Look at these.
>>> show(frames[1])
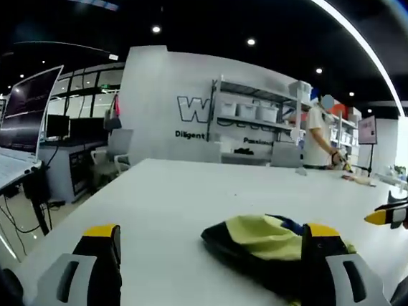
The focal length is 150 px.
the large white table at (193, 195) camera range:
50.3cm
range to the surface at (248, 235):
24.4cm
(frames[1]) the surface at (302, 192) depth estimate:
58.3cm
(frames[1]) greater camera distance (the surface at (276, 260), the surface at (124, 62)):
the surface at (124, 62)
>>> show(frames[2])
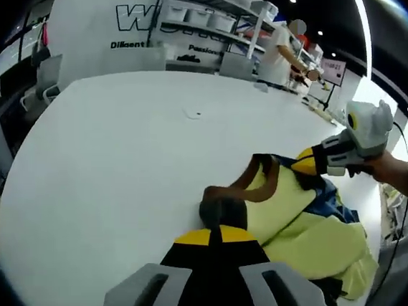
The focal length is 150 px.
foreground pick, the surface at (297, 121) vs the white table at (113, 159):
the white table at (113, 159)
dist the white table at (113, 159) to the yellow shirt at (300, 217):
27.3cm
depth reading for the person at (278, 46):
104.1cm
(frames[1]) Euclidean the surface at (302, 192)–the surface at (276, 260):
53.0cm
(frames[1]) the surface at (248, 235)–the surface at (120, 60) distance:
367.8cm
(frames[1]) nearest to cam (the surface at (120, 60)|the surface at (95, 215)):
the surface at (95, 215)
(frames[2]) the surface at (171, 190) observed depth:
18.7cm
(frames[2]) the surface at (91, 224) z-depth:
12.3cm
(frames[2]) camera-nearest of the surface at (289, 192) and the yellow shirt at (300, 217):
the yellow shirt at (300, 217)
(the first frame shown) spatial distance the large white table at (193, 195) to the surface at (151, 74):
253.0cm
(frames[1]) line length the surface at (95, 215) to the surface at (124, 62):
353.0cm
